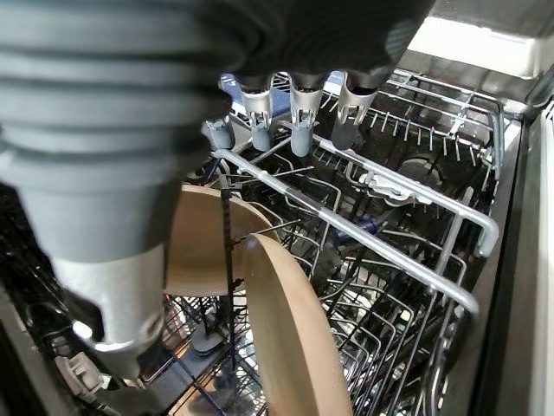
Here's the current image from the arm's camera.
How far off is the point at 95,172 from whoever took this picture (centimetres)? Looks like 4.7 cm.
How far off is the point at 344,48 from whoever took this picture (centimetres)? Looks like 7.0 cm.
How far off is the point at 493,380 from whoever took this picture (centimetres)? Looks like 13.2 cm.
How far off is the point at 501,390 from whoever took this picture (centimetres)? Looks like 12.4 cm.
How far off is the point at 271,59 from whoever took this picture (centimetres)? Looks like 6.5 cm.
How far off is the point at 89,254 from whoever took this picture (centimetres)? Looks like 5.7 cm.
